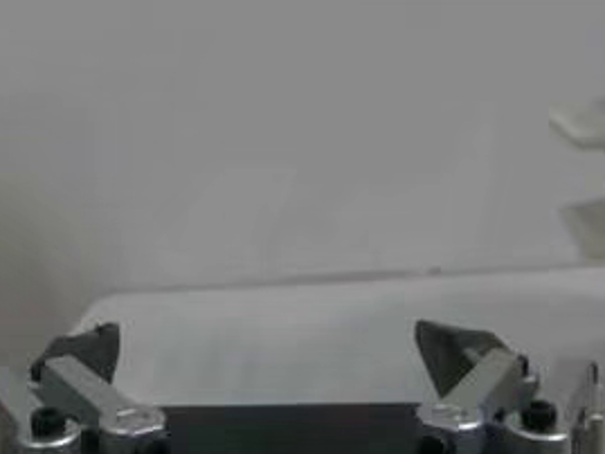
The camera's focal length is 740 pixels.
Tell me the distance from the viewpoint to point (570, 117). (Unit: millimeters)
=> Roughly 409mm.
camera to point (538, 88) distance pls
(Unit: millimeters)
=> Roughly 690mm.
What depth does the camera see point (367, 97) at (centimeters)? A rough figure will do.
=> Roughly 70cm.
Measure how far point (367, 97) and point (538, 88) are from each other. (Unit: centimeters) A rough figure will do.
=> Roughly 15cm.
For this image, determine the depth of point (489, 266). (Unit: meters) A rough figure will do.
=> Roughly 0.74m.
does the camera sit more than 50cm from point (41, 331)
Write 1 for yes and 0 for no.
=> 1
